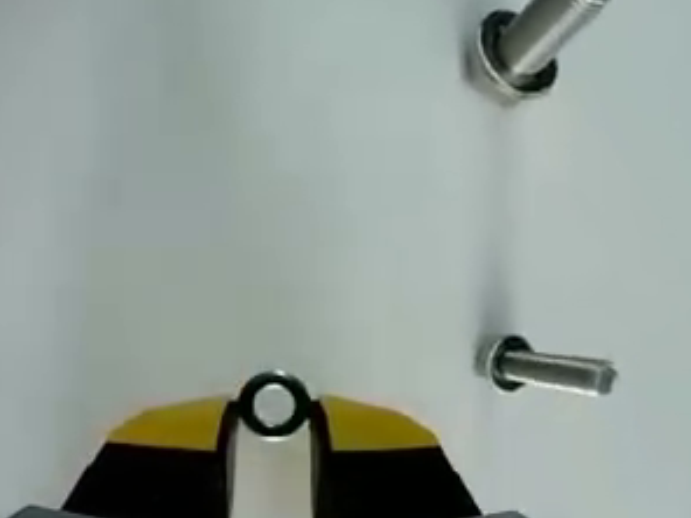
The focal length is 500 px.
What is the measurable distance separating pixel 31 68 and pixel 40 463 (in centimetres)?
14.5

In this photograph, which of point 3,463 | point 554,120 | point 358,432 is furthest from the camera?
point 554,120

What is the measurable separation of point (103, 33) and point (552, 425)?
224 millimetres

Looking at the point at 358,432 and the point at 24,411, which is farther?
the point at 24,411

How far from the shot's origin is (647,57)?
20.2cm

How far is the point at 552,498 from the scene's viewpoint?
0.552 feet

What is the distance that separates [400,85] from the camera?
0.565ft

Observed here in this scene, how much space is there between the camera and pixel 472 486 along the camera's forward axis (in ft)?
0.53

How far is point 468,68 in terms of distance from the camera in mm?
178

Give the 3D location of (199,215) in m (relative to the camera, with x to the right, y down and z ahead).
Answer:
(-0.047, -0.014, 0.154)

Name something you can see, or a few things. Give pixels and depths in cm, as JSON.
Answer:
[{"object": "small metal washer", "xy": [271, 409], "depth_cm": 13.4}, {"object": "small bolt", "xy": [554, 369], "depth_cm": 13.3}, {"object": "large bolt", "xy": [545, 29], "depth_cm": 13.8}]

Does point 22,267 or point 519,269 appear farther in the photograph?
point 519,269

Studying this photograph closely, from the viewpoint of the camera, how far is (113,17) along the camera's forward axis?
0.508ft

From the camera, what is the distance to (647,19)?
8.12 inches

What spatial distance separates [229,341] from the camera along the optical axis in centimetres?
15.2

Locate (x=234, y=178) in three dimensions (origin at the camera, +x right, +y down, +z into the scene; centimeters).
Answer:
(-3.6, -2.6, 15.8)

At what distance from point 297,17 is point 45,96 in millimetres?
99
